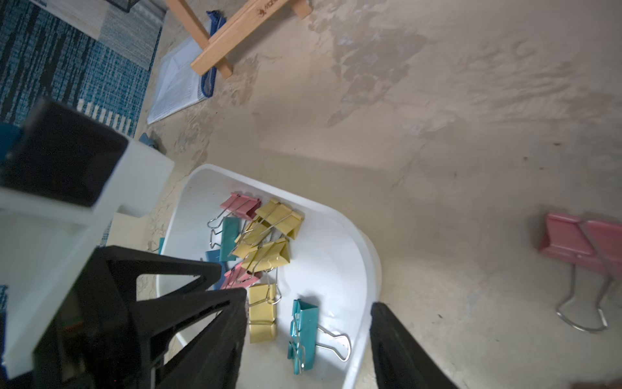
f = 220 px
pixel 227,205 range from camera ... 0.284 m
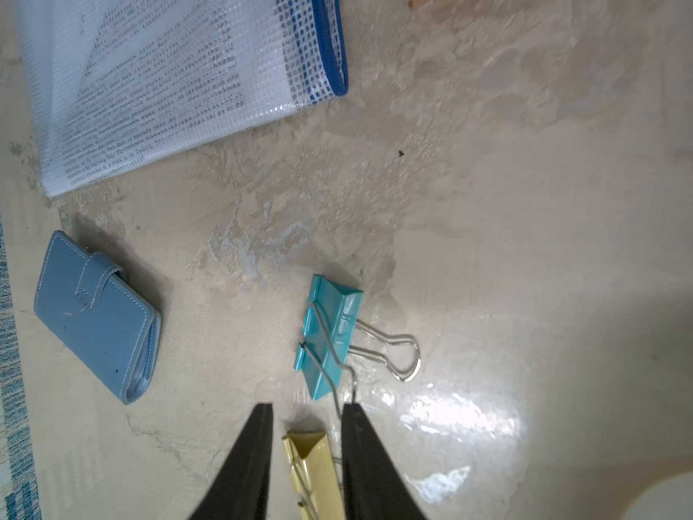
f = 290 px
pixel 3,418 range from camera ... 0.281 m
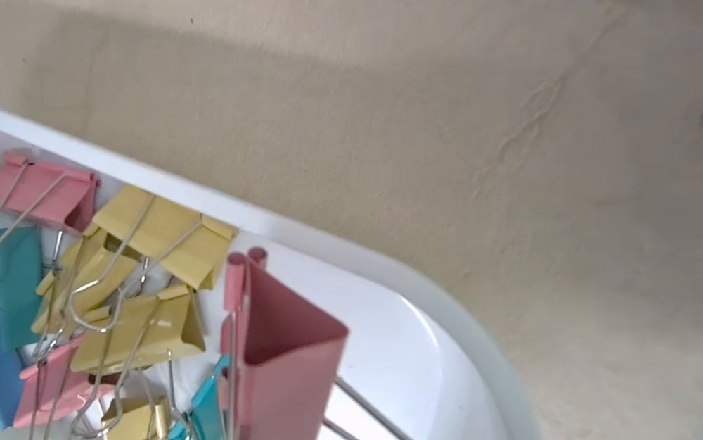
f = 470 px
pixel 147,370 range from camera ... 0.191 m
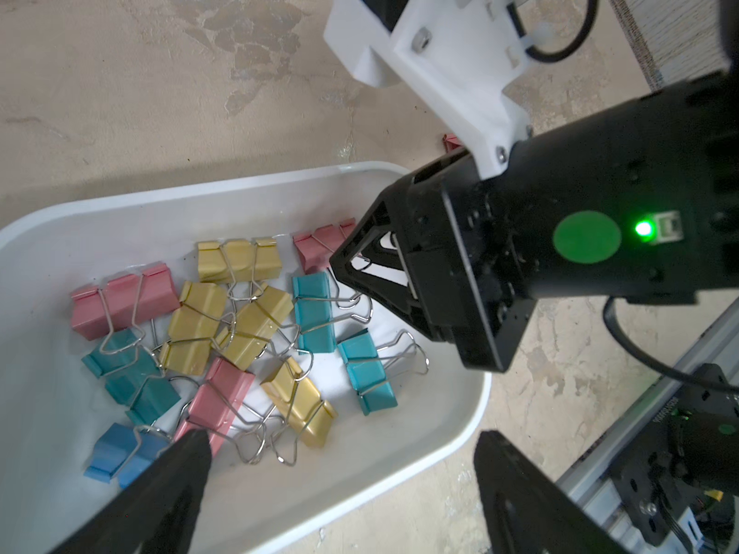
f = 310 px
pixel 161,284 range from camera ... 0.176 m
